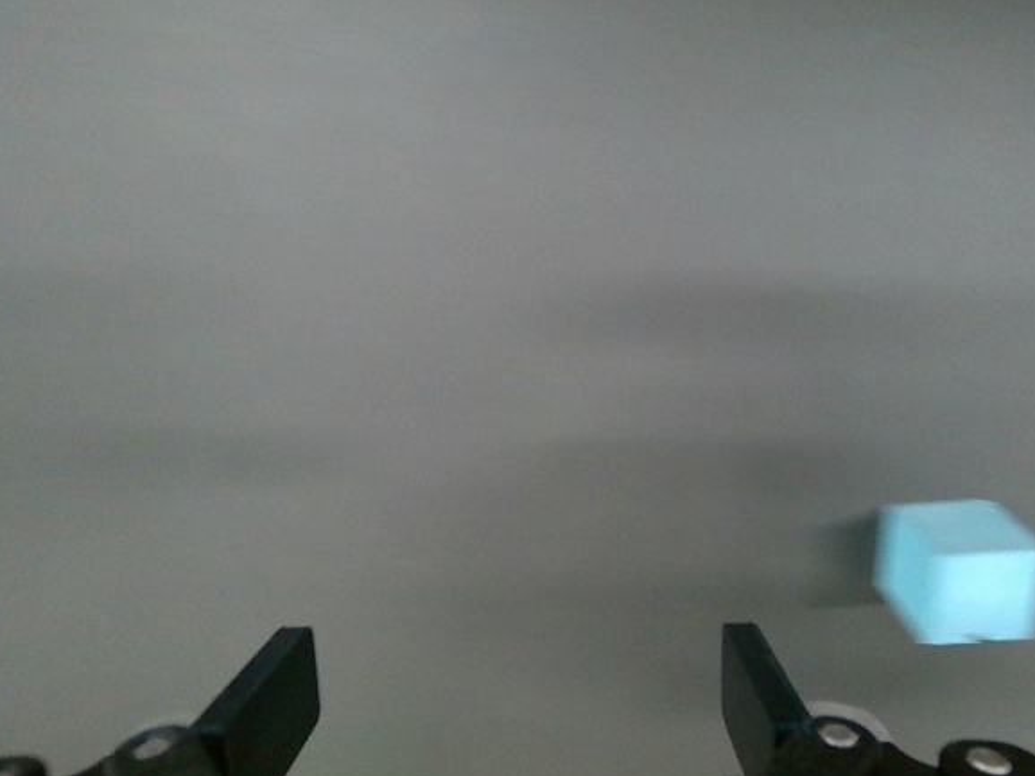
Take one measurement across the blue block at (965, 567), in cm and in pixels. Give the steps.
Physical span ≈ 8.4 cm
Edges: (965, 500), (965, 642)
Span in pixels = 642 - 500 = 142 px
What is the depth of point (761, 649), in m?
0.136
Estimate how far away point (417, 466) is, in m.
0.410
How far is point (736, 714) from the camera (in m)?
0.137
